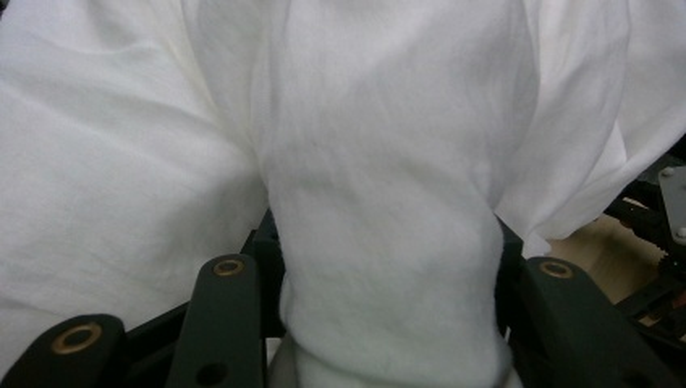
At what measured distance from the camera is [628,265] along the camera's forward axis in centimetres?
30.7

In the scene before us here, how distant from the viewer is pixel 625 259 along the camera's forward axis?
0.310 metres

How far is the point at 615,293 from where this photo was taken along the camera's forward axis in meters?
0.290
